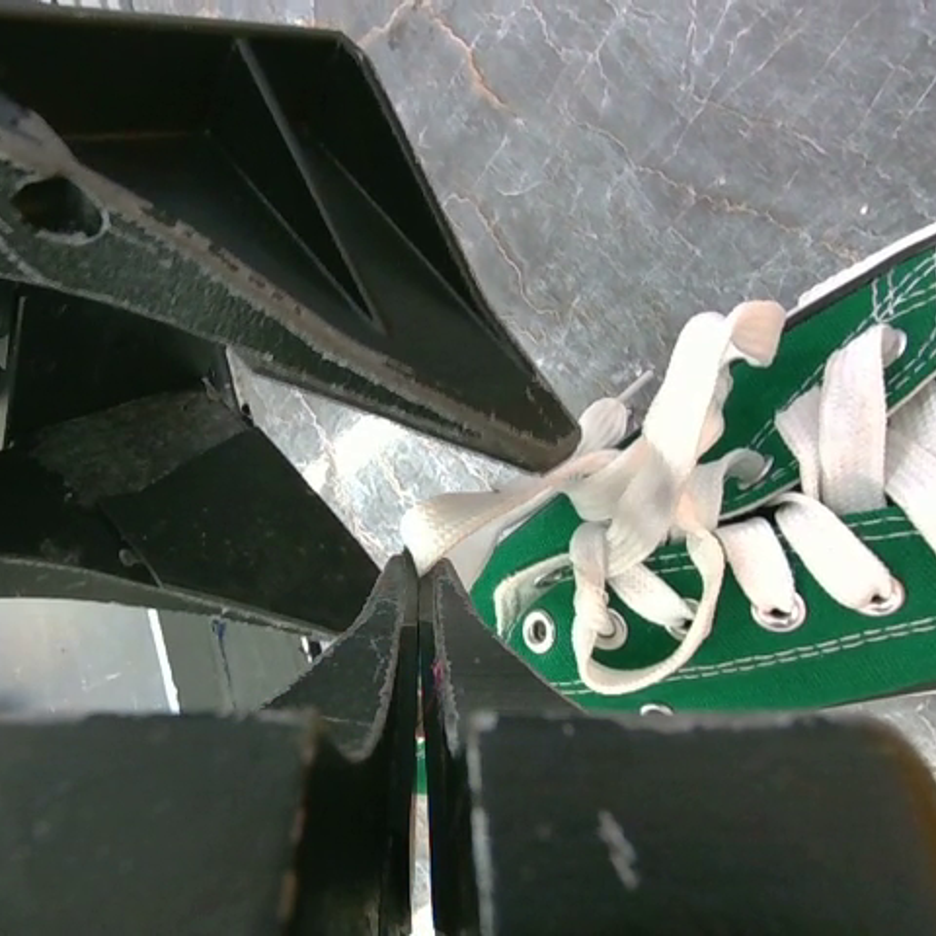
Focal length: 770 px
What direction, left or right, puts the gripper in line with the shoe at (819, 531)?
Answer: Right.
